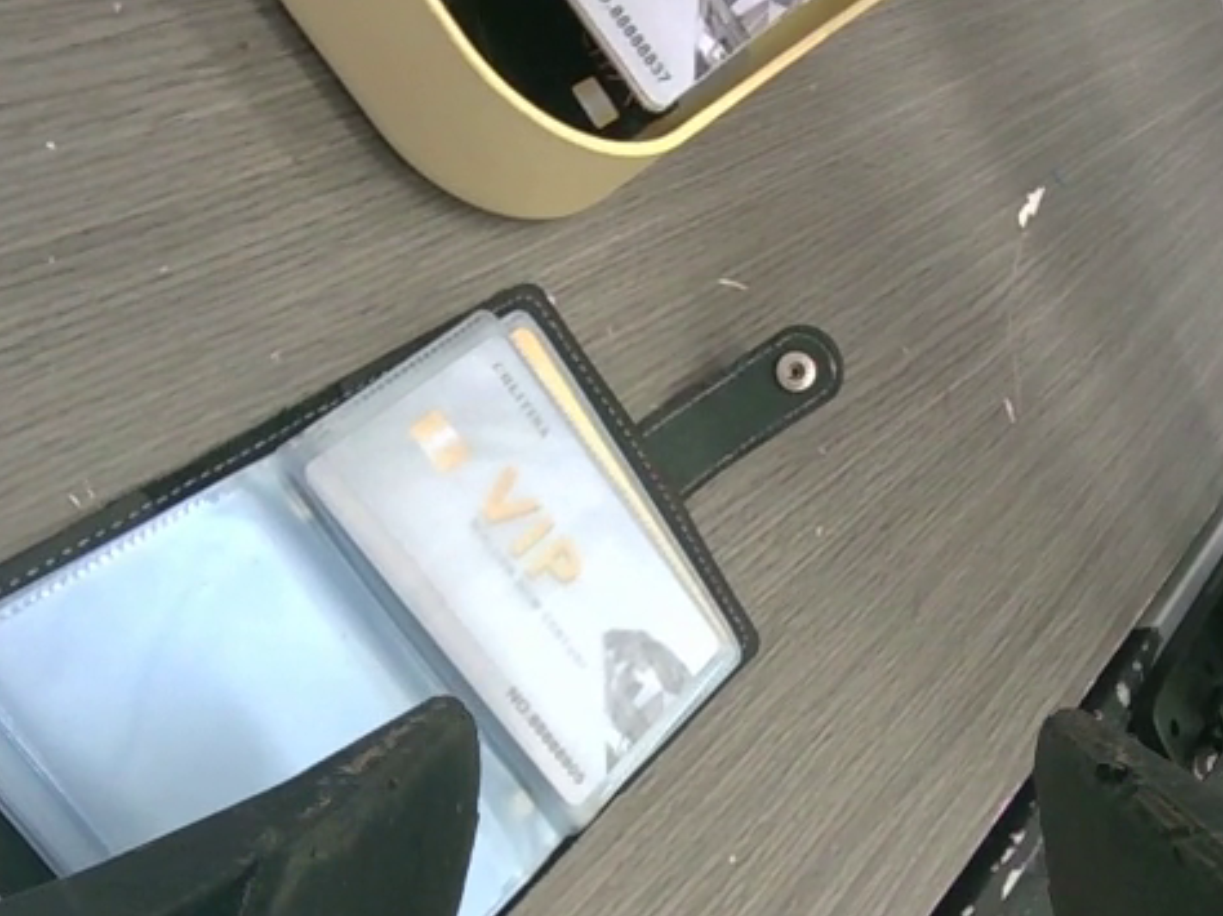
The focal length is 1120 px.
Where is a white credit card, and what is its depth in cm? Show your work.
Location: (463, 470)
Edges: (394, 374), (676, 723)
Apparent size = sqrt((676 - 394)^2 + (723 - 374)^2) = 449 px
Physical size: about 9.3 cm
Distance from the camera = focal length * physical size / apparent size = 1120 * 9.3 / 449 = 23.2 cm
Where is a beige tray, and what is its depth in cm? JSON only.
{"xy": [486, 145], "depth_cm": 22.0}
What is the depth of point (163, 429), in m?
0.196
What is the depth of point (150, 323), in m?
0.198
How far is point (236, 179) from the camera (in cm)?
21.3
